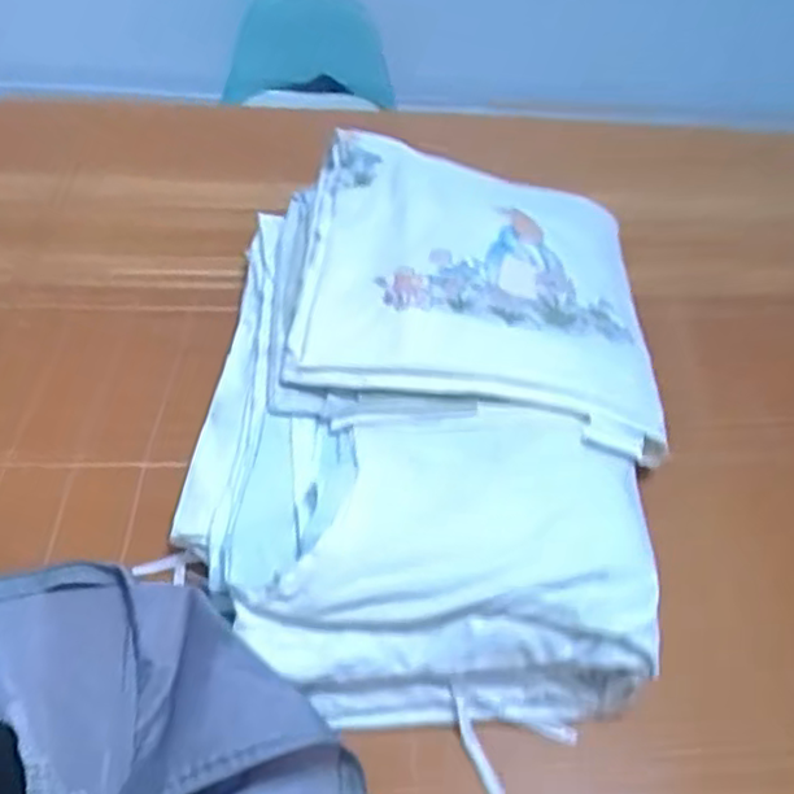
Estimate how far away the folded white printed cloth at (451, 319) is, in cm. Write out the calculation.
Edges: (288, 334), (666, 423)
True span ≈ 32.5 cm
Apparent span = √((666 - 288)² + (423 - 334)²) = 388 px
Focal length ≈ 850 px
Distance from the camera = focal length · true span / apparent span = 850 · 32.5 / 388 = 71.2 cm
